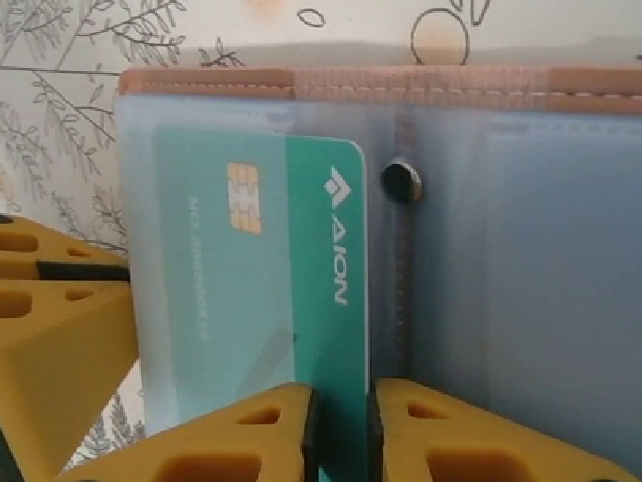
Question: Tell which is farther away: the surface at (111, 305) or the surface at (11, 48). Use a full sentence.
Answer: Depth comparison of the surface at (111, 305) and the surface at (11, 48): the farther is the surface at (11, 48).

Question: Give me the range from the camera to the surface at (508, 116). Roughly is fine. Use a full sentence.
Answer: Relative to the camera, the surface at (508, 116) sits at a depth of 77 millimetres.

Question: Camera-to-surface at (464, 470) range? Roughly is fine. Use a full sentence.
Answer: In this image, the depth of the surface at (464, 470) is roughly 74 millimetres.

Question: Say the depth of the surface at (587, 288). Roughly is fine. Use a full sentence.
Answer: The distance between the lens and the surface at (587, 288) is 75 millimetres.

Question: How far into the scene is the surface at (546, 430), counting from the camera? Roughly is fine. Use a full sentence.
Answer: The depth of the surface at (546, 430) is 83 millimetres.

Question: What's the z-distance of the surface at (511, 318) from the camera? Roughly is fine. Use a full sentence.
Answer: The surface at (511, 318) is at a depth of 82 millimetres.

